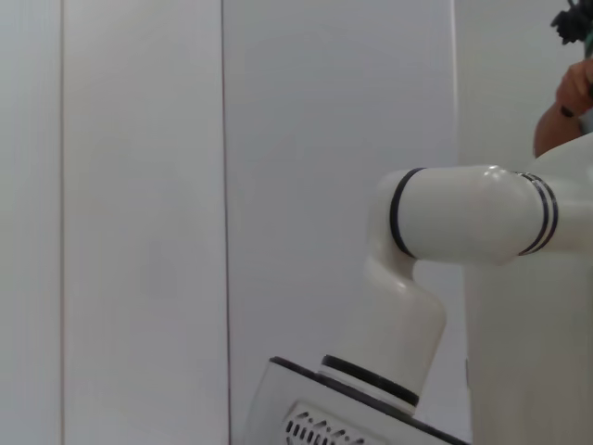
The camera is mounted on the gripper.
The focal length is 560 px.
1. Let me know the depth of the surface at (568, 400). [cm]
That's 185.4cm.
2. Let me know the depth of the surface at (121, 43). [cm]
That's 74.3cm.
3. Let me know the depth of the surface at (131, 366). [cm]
That's 71.4cm.
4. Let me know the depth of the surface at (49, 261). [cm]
That's 59.6cm.
